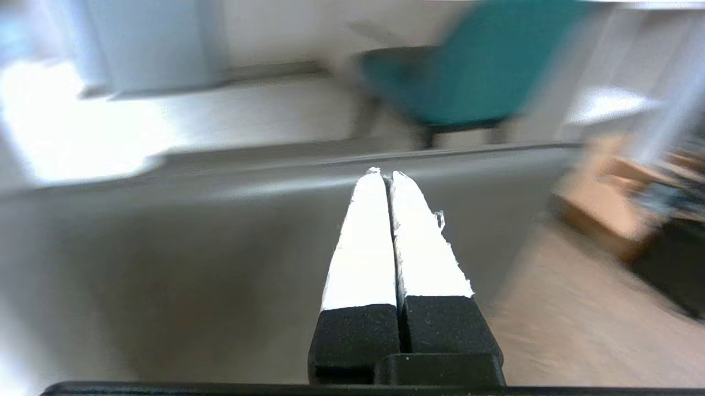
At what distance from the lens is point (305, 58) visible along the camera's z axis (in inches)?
99.14

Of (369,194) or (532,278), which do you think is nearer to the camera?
(369,194)

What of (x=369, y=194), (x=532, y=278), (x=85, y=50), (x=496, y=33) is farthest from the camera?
(x=85, y=50)

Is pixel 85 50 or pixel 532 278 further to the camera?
pixel 85 50

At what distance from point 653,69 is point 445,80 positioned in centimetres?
115.0

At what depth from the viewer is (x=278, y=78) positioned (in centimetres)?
252.3

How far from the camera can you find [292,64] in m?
2.493

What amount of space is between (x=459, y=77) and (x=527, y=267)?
2.813 ft

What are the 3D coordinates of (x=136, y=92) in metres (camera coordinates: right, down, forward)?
(-1.206, -0.611, 1.992)

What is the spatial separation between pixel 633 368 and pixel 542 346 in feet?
0.877

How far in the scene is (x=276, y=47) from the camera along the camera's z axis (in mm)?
2367

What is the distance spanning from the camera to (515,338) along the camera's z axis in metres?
1.081

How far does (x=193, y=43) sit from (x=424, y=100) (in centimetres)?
173.7

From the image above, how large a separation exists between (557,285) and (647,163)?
68.6cm

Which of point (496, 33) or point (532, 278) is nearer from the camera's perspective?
point (496, 33)

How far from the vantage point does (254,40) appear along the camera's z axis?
2.270m

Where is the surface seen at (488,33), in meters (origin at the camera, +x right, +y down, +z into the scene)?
(0.265, -0.326, 0.693)

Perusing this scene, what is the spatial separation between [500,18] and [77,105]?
2139 millimetres

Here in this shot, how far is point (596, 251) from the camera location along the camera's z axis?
1418 mm

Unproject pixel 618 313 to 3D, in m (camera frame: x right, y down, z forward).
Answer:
(0.910, 0.385, 1.206)

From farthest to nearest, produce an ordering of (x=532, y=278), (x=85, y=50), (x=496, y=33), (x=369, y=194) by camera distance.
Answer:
(x=85, y=50), (x=532, y=278), (x=496, y=33), (x=369, y=194)

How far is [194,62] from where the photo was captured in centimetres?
206.2

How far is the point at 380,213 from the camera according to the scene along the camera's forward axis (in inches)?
4.01
